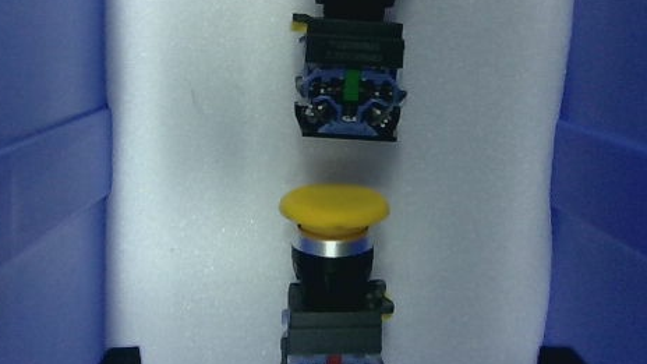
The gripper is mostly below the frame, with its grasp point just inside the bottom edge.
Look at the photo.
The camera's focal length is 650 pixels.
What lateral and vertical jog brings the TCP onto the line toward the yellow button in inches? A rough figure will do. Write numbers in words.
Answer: zero inches to the left / one inch up
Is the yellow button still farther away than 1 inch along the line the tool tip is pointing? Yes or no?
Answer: yes
